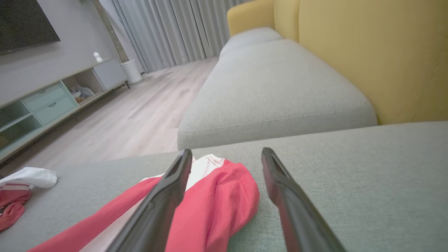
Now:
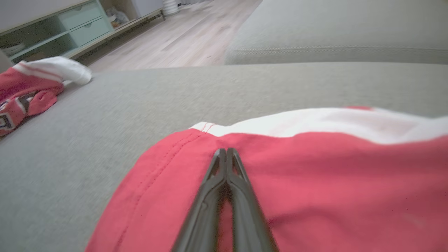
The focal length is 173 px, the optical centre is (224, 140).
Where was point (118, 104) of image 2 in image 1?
[81, 212]
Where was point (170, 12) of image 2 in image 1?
[134, 81]
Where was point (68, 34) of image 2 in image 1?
[31, 116]
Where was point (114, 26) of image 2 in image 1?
[79, 101]
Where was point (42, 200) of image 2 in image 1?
out of view
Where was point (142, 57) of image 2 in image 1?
[109, 128]
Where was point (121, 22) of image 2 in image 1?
[87, 96]
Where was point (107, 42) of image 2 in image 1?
[72, 115]
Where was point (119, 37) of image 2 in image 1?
[85, 110]
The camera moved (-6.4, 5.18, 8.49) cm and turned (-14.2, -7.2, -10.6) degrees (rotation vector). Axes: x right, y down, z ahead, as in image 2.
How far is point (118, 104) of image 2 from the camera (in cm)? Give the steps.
In image 1: (81, 212)
Lens distortion: too large to triangulate
Estimated depth ~ 23.1 cm
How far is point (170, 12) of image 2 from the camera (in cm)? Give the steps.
In image 1: (134, 81)
Lens distortion: small
With the camera's turn undone = (134, 81) rotated by (14.2, 7.2, 10.6) degrees = (167, 17)
Shift in y = 17 - 12 = 5 px, too small to triangulate
Estimated depth ~ 267.4 cm
